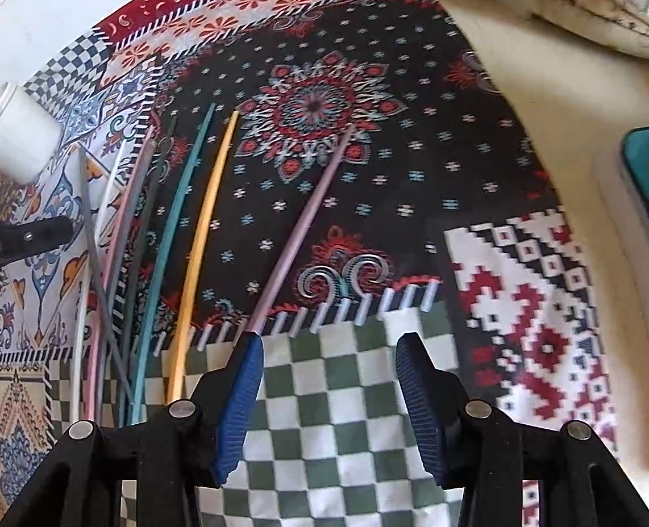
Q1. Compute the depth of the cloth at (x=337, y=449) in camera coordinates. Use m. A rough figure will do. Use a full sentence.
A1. The depth of the cloth at (x=337, y=449) is 0.14 m.

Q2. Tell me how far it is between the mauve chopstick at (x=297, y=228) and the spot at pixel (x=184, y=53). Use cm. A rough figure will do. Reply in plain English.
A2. Straight-line distance, the mauve chopstick at (x=297, y=228) to the spot at pixel (x=184, y=53): 23 cm.

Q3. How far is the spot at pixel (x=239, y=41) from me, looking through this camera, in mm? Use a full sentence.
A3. The distance between the lens and the spot at pixel (x=239, y=41) is 249 mm.

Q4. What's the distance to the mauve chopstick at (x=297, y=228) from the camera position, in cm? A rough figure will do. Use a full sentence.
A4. The distance between the lens and the mauve chopstick at (x=297, y=228) is 17 cm.

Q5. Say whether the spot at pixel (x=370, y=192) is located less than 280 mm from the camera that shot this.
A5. Yes

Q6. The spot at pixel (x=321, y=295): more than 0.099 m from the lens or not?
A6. Yes

